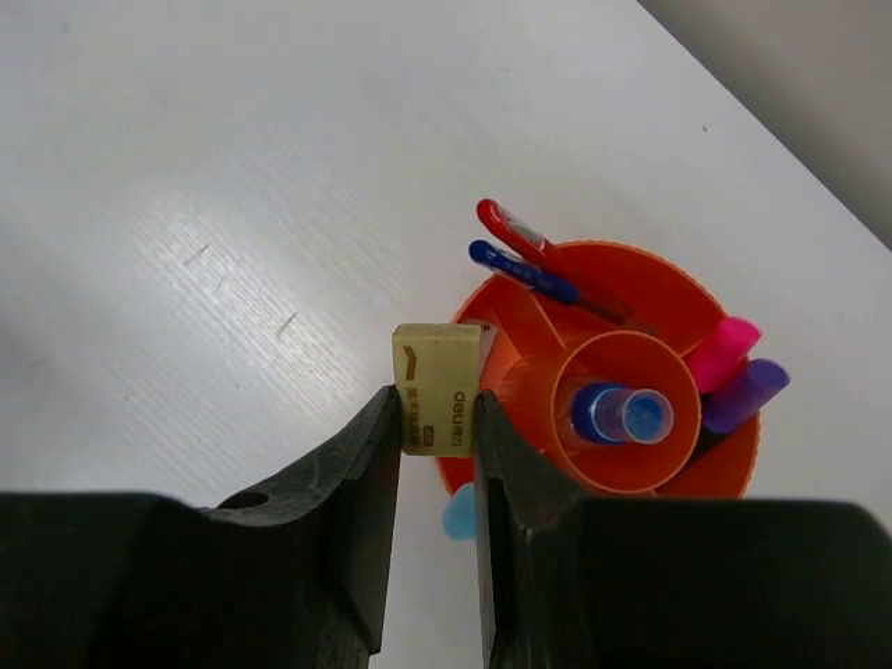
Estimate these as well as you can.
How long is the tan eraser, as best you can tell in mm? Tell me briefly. The maximum extent of the tan eraser is roughly 33 mm.
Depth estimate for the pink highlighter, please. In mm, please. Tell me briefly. The range from the camera to the pink highlighter is 231 mm.
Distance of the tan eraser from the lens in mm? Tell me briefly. The distance between the lens and the tan eraser is 134 mm.
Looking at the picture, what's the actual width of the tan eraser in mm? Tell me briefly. The span of the tan eraser from edge to edge is 20 mm.
